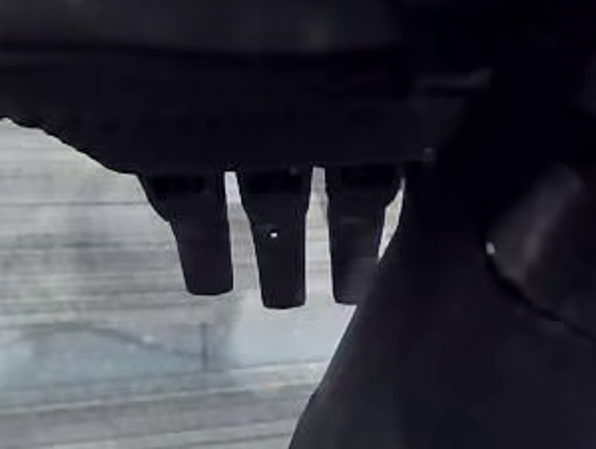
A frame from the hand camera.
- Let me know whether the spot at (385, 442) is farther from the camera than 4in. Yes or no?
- no
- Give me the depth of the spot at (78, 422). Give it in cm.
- about 59.8cm
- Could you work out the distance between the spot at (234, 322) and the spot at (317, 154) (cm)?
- about 60.8cm
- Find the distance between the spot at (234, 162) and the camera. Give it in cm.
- about 6.6cm
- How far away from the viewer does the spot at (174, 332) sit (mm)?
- about 643mm
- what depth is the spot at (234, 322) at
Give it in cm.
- about 65.6cm
